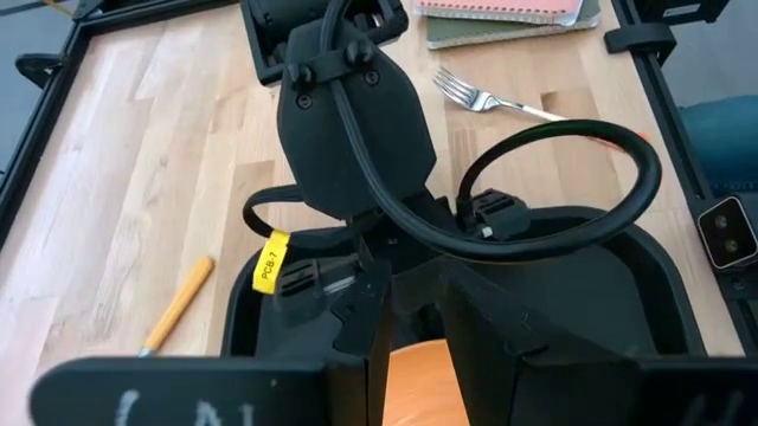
**Camera view: the plate @ x=417, y=381 left or right of the gripper?**
right

**In the hand cam, gripper up or down to aim squarely at the plate @ x=417, y=381?**
down

**Forward distance along the tool axis, fingertips to the plate @ x=417, y=381, in centimeters?**
12.8

